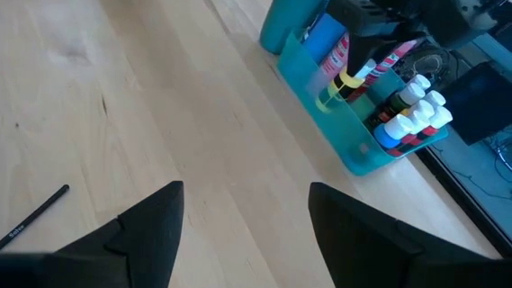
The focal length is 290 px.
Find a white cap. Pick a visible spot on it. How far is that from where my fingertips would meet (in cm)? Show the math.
Where the fingertips would meet: at (250, 195), depth ~ 10.9 cm
White cap: at (399, 127), depth ~ 36.6 cm
Forward = object depth - fingertip depth = 36.6 - 10.9 = 25.7 cm
Right of the fingertips ~ 21.2 cm
Down from the fingertips ~ -4.1 cm
Distance = sqrt(forward**2 + right**2 + down**2) = sqrt(25.7**2 + 21.2**2 + (-4.1)**2) = 33.6 cm
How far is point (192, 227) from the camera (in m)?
0.299
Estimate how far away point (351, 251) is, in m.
0.079
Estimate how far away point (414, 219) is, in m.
0.424
